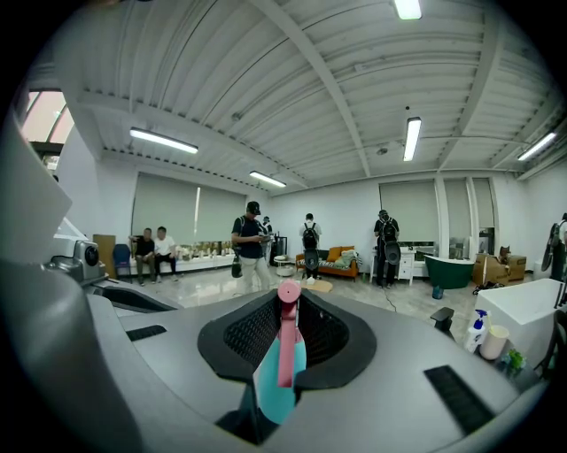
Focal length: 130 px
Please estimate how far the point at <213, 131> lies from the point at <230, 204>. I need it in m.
My estimate is 2.674 m.
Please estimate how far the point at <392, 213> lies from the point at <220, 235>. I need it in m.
My estimate is 5.002 m.
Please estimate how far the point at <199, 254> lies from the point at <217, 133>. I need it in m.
My estimate is 3.078 m.
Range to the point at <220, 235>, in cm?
Close to 397.4 cm.
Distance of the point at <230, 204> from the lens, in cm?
Depth: 423.7 cm.
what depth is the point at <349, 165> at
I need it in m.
The camera is 2.952 m from the point at <349, 165>.
